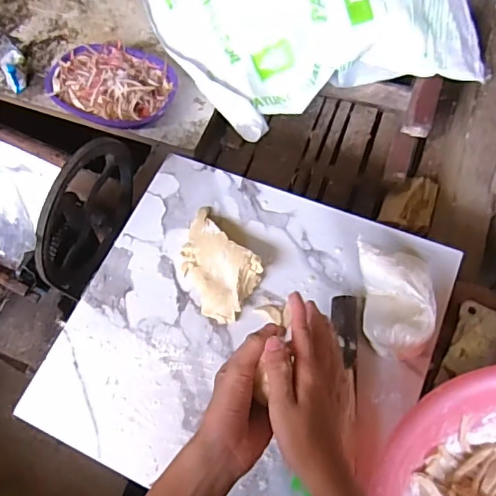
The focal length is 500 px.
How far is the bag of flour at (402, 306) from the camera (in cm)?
69.4
